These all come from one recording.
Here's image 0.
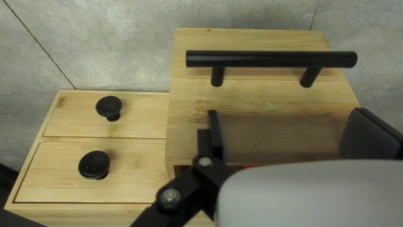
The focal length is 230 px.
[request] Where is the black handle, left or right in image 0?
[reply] left
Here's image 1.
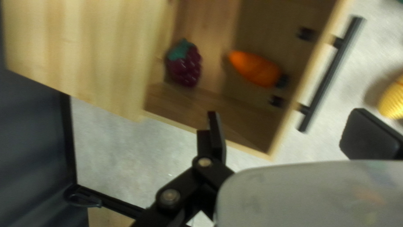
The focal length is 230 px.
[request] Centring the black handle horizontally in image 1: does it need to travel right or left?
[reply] left
